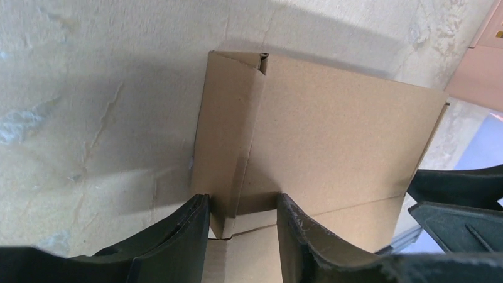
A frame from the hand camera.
what's the side-to-side gap from the fingers to the plain brown cardboard paper box @ 314,131
No need to be exact. Reply in plain English.
Just about 4 cm to the right.
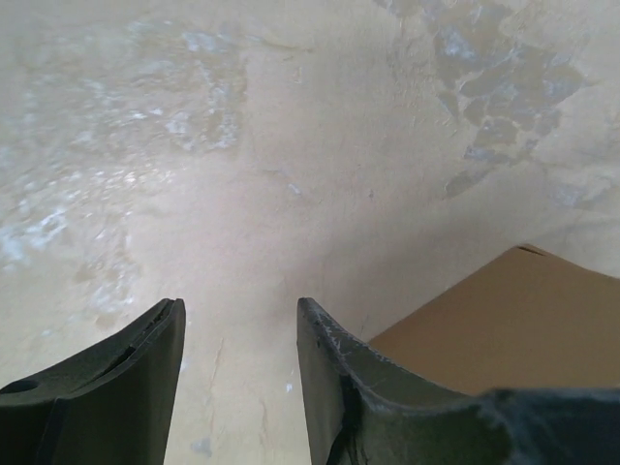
what's the side-to-side gap from the fingers to the plain brown cardboard paper box @ 541,324
No need to be exact. Reply in plain English.
Just about 16 cm to the right.
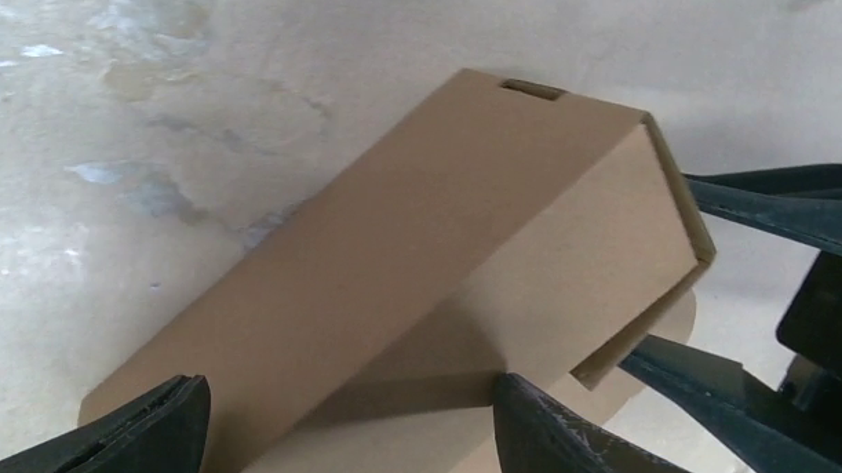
what's the side-to-side gap from the fingers to the plain brown cardboard paper box @ 498,247
No need to be exact. Reply in plain English.
Just about 3 cm to the right.
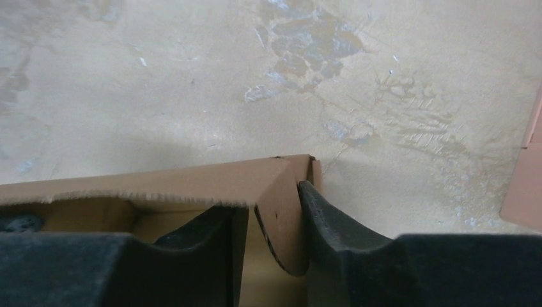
what's the side-to-side gap from the fingers to the plain brown cardboard paper box @ 142,204
No need to be exact. Reply in plain English.
Just about 12 cm to the left.
